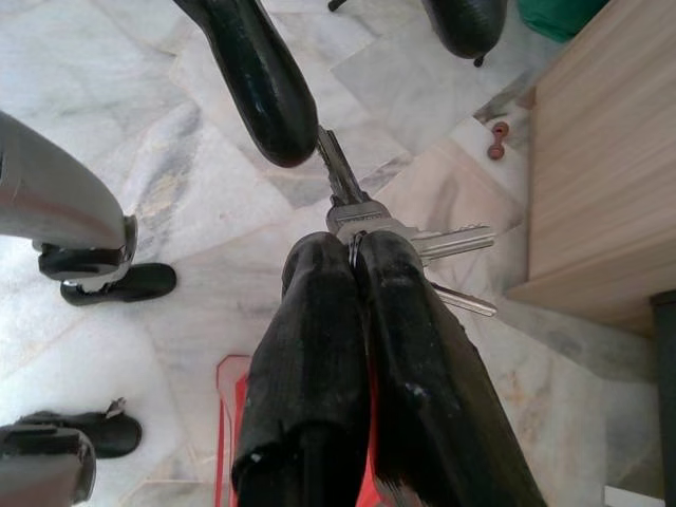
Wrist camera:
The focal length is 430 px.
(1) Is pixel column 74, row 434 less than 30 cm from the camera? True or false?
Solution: false
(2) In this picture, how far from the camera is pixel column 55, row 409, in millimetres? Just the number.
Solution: 692
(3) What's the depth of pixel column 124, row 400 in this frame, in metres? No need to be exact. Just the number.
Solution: 0.72
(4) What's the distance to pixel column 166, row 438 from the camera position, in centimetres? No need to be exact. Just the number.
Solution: 71
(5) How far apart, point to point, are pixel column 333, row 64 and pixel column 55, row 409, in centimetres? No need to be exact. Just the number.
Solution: 93
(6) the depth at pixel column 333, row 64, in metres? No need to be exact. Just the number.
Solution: 1.06
